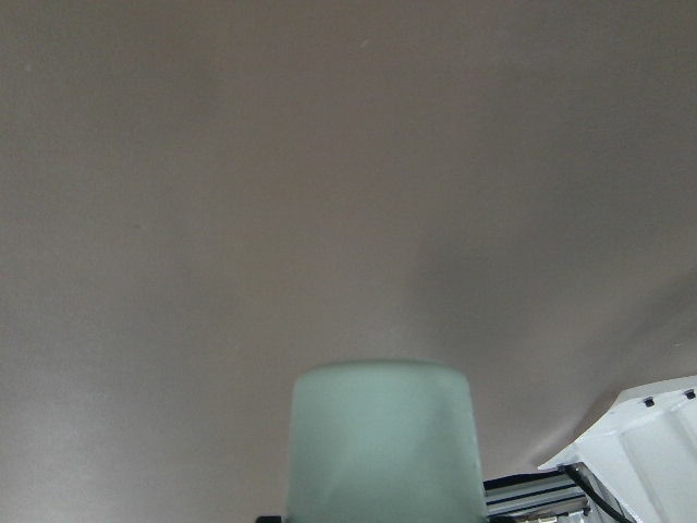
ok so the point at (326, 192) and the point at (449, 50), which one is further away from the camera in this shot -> The point at (326, 192).
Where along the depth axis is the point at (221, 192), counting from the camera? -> Roughly 21.1 centimeters.
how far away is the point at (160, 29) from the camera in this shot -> Roughly 14.8 centimeters.
